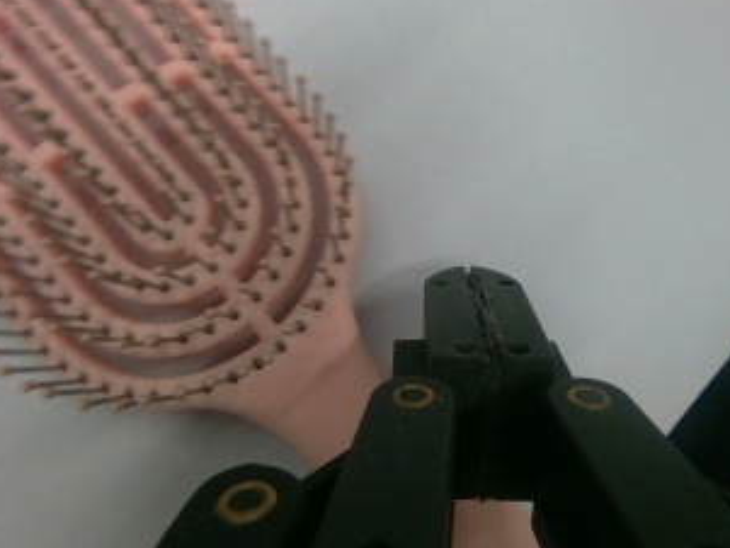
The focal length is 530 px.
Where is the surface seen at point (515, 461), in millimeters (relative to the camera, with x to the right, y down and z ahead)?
(23, 29, 78)

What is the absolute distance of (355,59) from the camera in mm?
129

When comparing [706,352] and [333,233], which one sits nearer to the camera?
[333,233]

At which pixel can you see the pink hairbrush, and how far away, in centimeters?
(139, 207), 9.4 centimeters

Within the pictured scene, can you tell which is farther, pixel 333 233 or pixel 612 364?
pixel 612 364

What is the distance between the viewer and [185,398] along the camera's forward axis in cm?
9.3

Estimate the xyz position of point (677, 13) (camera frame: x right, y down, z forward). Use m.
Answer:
(0.083, -0.069, 0.131)

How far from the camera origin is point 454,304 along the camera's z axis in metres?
0.089

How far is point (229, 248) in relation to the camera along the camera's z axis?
9.6 centimetres

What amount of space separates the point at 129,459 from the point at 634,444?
0.326 feet

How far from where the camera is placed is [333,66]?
0.421 feet

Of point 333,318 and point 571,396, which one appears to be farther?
point 333,318

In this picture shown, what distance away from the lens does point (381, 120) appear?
0.415 ft

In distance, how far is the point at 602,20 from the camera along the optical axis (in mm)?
131

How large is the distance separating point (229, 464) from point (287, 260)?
0.037 m

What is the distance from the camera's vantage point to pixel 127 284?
0.094m

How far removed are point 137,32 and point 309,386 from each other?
2.65 inches

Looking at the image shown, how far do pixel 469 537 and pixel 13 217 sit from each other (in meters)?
0.091
